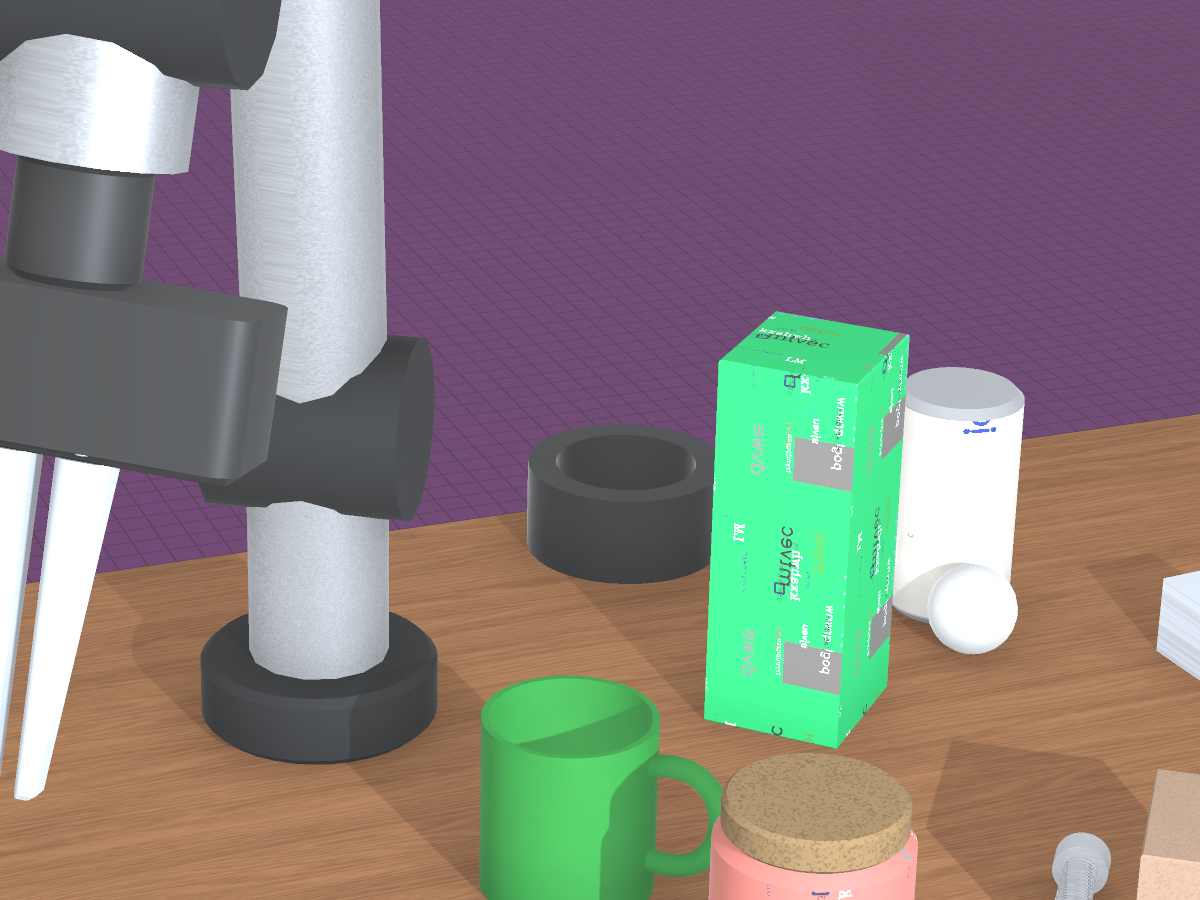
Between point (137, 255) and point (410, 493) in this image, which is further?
point (410, 493)

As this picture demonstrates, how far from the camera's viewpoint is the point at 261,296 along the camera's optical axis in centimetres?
152.2

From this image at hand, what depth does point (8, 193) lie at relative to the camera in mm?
4909

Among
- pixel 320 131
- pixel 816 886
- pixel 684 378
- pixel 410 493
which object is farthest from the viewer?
pixel 684 378

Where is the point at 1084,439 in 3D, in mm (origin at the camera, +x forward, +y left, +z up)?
(1985, -287, 6)

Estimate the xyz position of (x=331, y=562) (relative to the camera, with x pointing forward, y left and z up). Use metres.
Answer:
(1.574, 0.126, -0.053)

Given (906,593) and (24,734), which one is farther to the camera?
(906,593)

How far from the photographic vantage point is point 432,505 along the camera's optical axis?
3914mm

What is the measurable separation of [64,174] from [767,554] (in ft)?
1.892

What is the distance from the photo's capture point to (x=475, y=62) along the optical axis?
219.89 inches

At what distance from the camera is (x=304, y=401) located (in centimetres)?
153.9

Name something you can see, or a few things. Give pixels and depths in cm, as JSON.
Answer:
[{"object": "mug", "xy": [578, 799], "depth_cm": 143.8}, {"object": "ball", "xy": [972, 609], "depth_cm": 169.1}]

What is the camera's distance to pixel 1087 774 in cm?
160.2

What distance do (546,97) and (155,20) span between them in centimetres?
436.3

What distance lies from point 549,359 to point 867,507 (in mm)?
2768

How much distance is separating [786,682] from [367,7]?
0.390 meters

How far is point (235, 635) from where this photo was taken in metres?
1.639

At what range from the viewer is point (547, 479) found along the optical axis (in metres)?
1.791
